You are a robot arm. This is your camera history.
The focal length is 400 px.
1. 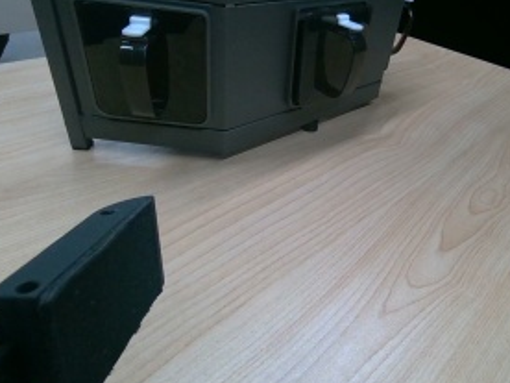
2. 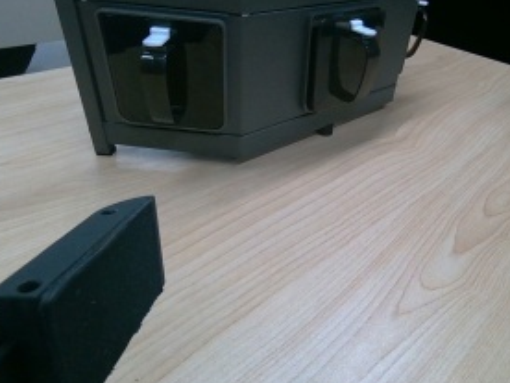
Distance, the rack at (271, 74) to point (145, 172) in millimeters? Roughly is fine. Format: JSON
{"answer_mm": 143}

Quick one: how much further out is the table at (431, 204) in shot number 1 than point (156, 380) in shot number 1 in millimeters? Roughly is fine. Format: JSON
{"answer_mm": 134}

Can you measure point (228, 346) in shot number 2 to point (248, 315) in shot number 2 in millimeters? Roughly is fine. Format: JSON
{"answer_mm": 24}

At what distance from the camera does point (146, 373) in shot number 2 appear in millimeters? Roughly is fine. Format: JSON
{"answer_mm": 215}

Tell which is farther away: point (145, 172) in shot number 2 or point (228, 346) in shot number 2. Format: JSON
{"answer": "point (145, 172) in shot number 2"}

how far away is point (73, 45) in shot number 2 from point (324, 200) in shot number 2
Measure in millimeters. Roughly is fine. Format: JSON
{"answer_mm": 236}

